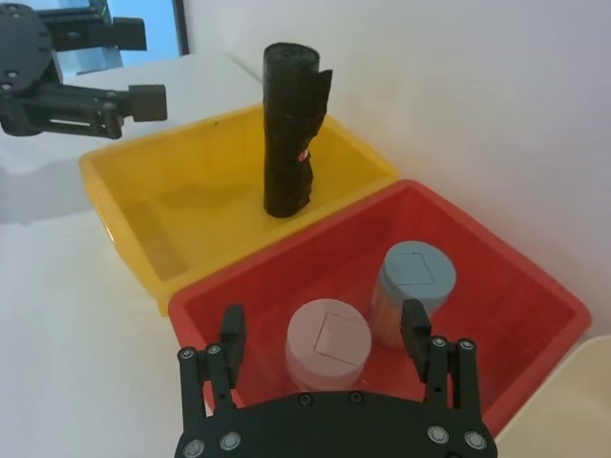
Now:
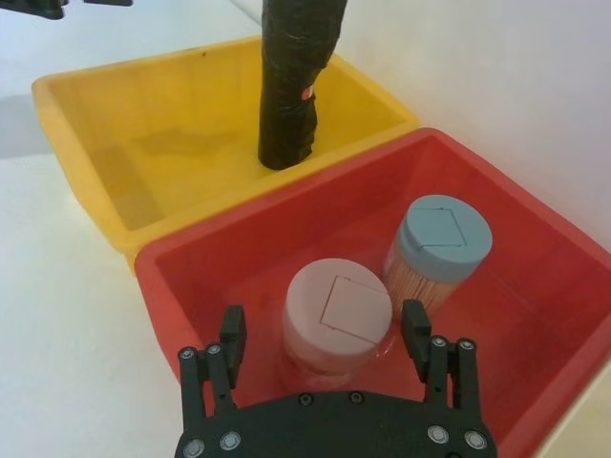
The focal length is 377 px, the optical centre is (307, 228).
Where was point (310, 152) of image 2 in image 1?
[309, 200]
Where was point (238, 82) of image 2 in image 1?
[245, 143]
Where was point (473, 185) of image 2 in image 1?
[446, 227]
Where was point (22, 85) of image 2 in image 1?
[63, 152]
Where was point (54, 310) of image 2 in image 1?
[97, 346]
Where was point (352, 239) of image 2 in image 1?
[346, 277]
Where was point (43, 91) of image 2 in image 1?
[88, 165]
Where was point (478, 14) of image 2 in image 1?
[444, 84]
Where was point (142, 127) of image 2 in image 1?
[165, 185]
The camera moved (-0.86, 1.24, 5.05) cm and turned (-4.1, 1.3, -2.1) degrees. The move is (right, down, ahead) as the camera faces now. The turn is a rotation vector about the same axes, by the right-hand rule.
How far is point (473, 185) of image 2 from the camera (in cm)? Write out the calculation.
Match in image 1: (446, 227)
Lens distortion: small
Without the rotation = (446, 227) rotated by (4.1, -1.3, 2.1) degrees = (437, 205)
Shift in x = 437 − 473 = -36 px
Pixels from centre = 437 − 307 = 130 px
Depth = (focal length × move right − pixels from centre × move ahead) ÷ shift = (377 × (-0.86) − 130 × 5.05) ÷ (-36) = (-324.22 − 656.5) ÷ (-36) = -980.72 ÷ (-36) = 27.2 cm
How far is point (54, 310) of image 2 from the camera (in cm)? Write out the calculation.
Match in image 1: (97, 346)
Lens distortion: small
Without the rotation = (97, 346) rotated by (4.1, -1.3, 2.1) degrees = (86, 310)
Shift in x = 86 − 54 = 32 px
Pixels from centre = 86 − 307 = -221 px
Depth = (focal length × move right − pixels from centre × move ahead) ÷ shift = (377 × (-0.86) − (-221) × 5.05) ÷ 32 = (-324.22 − (-1116.05)) ÷ 32 = 791.83 ÷ 32 = 24.7 cm
